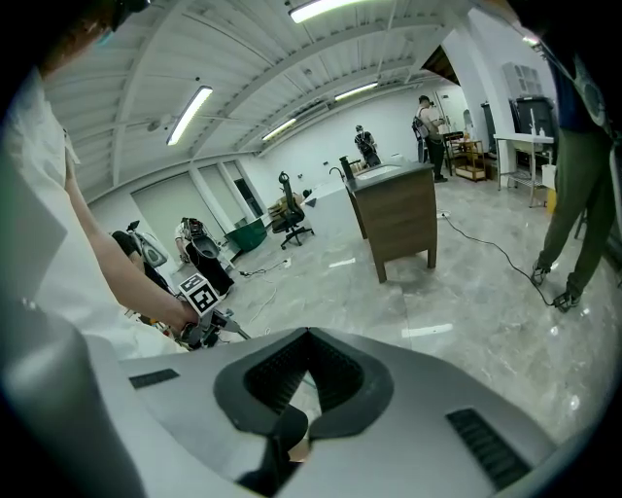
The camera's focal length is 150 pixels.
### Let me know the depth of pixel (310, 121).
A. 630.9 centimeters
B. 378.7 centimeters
B. 378.7 centimeters

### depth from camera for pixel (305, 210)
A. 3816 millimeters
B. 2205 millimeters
B. 2205 millimeters

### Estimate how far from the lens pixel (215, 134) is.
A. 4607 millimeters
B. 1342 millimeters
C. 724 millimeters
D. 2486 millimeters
D. 2486 millimeters

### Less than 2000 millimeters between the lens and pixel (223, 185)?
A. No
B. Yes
A. No

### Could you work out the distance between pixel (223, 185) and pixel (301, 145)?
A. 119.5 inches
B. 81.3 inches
A. 119.5 inches

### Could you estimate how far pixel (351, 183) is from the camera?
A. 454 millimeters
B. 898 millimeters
B. 898 millimeters

